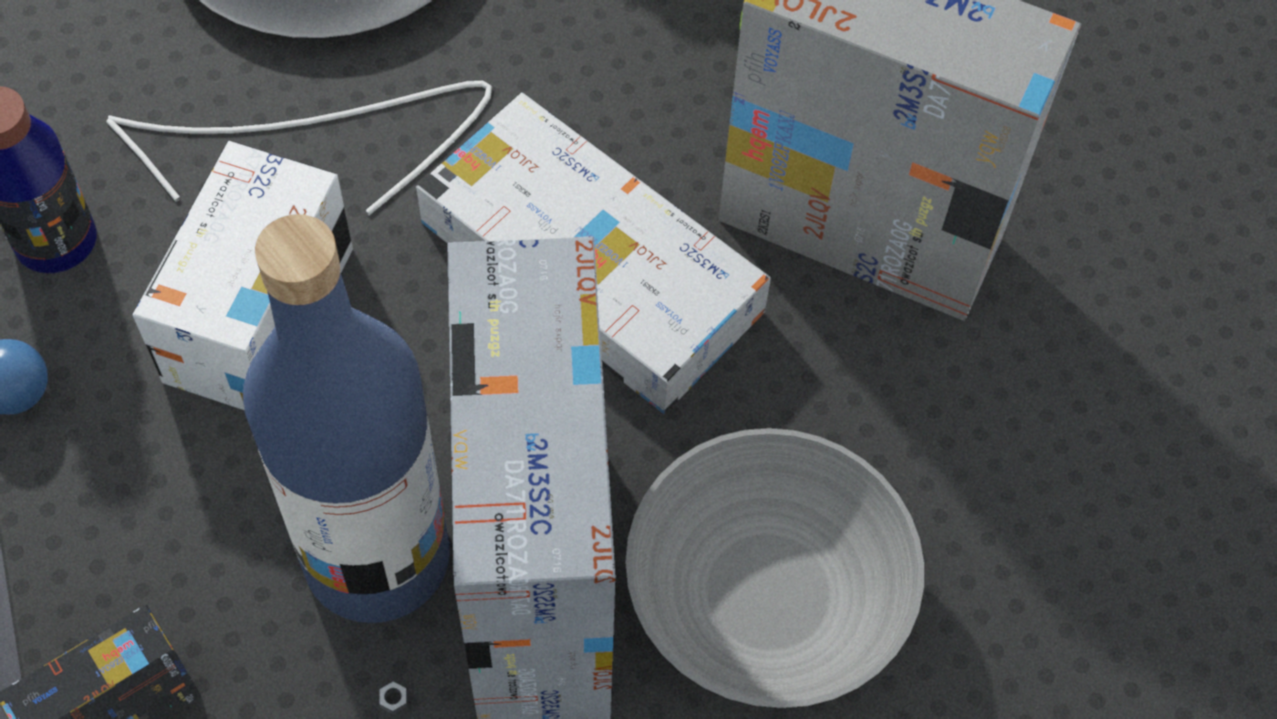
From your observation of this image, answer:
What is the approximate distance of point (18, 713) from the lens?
33.27 inches

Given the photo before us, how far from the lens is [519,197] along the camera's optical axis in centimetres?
101.8

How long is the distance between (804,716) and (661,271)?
9.75 inches

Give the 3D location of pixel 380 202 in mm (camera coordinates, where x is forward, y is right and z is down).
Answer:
(1057, -147, -90)

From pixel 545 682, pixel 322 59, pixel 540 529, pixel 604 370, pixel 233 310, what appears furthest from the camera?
pixel 322 59

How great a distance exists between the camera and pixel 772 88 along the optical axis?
0.934m

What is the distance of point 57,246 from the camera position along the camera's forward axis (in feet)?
3.325

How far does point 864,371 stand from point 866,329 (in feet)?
0.087

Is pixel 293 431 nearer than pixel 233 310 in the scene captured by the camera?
Yes

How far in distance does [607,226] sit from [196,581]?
287mm

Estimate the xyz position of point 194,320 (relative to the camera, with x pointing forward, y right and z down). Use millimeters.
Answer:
(935, -224, -20)

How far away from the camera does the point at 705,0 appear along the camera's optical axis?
113.6 centimetres

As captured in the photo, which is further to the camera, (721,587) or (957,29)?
(721,587)

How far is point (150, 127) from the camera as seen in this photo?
1.078 metres

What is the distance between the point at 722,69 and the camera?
3.645ft

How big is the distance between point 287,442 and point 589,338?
13.4 cm

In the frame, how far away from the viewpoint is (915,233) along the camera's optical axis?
3.225ft

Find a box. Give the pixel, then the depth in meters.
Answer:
[890, 133], 0.922 meters
